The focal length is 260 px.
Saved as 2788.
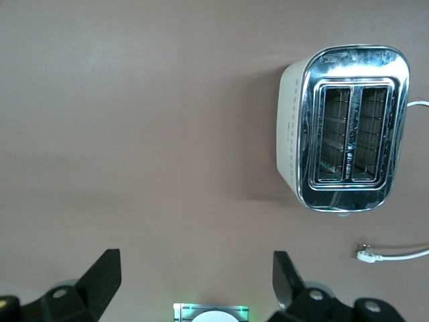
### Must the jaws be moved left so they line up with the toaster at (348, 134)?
no

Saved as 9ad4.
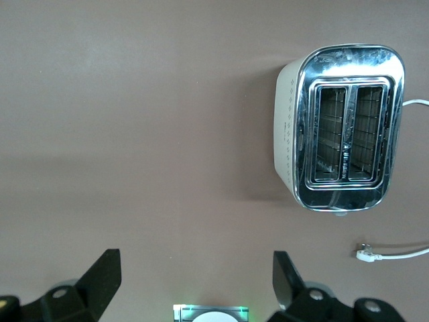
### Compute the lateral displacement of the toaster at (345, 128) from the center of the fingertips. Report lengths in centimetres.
20.5 centimetres right

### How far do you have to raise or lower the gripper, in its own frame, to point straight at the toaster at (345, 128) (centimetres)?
8.4 centimetres up

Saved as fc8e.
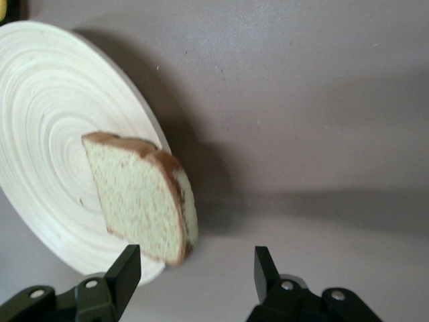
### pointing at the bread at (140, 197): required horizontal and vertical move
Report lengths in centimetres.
5.1 centimetres left, then 2.4 centimetres up

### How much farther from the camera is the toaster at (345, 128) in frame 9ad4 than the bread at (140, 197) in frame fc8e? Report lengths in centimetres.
16.8 centimetres

